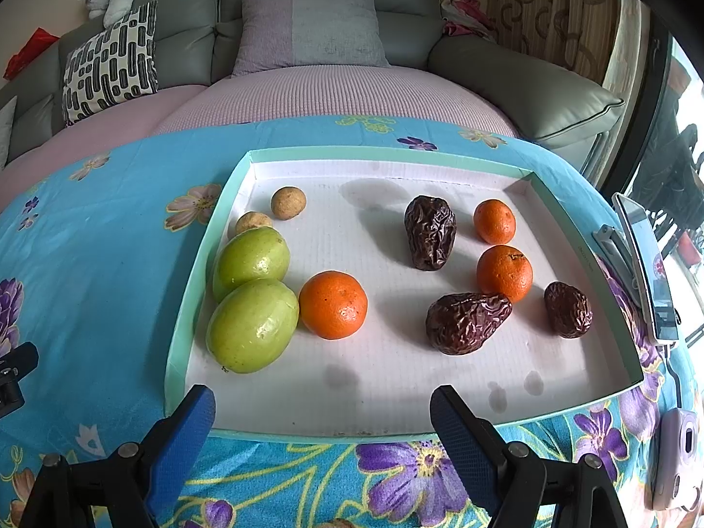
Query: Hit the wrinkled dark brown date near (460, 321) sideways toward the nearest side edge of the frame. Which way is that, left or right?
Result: Right.
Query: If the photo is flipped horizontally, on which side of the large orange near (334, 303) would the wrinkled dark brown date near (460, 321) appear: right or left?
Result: Left.
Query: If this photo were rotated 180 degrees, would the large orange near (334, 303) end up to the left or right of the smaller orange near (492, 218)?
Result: Right.
